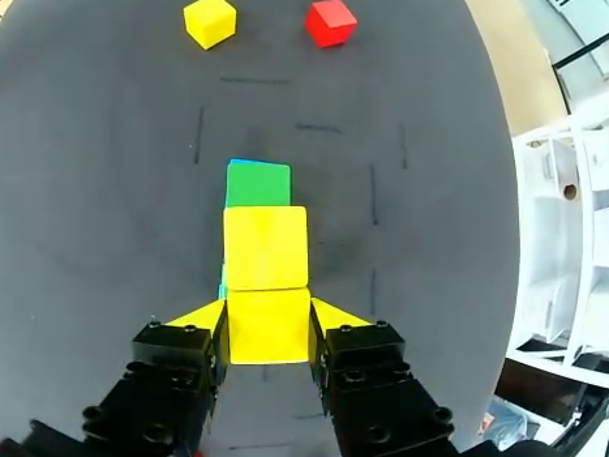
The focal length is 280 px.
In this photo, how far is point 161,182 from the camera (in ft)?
0.55

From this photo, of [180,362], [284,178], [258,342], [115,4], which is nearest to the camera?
[180,362]

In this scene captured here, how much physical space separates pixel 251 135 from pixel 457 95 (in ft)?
0.72

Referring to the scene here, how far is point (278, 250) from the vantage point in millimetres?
92

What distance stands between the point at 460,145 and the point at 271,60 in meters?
0.19

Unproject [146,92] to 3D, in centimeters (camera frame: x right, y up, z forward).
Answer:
(-11.7, 10.1, 16.3)

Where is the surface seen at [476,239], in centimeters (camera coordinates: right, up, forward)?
(16.9, -1.5, 23.3)

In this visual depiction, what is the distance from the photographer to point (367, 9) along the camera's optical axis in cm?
21.2

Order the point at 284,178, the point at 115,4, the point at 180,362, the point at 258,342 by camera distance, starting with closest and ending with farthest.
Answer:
the point at 180,362
the point at 258,342
the point at 284,178
the point at 115,4

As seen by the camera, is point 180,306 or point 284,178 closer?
point 284,178

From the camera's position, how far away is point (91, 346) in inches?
5.89

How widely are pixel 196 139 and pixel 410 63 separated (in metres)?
0.21

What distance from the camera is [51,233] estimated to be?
0.469 feet

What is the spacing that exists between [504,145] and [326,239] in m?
0.25

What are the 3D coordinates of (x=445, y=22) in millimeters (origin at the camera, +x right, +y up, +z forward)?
(187, 249, 240)

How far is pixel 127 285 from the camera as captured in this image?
0.16 meters

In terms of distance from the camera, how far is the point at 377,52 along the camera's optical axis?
21.1 cm

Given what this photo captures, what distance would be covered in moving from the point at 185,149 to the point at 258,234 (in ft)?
0.39

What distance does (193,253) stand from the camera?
0.17 m

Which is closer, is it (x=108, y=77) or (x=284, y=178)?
(x=284, y=178)

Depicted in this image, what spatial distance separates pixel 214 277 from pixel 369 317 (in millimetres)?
119

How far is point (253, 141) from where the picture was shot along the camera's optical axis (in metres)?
0.18

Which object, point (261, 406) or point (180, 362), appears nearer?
point (180, 362)
